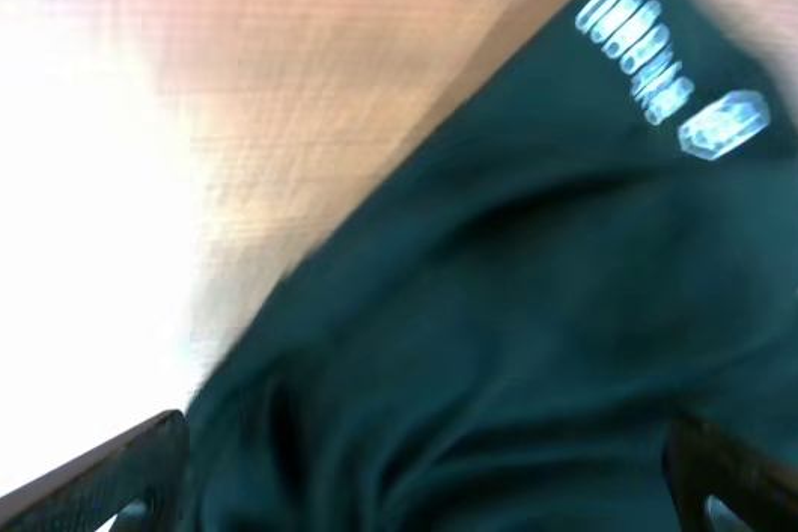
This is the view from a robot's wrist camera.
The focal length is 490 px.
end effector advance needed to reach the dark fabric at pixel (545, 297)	68 millimetres
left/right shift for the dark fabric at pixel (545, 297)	right: 38 millimetres
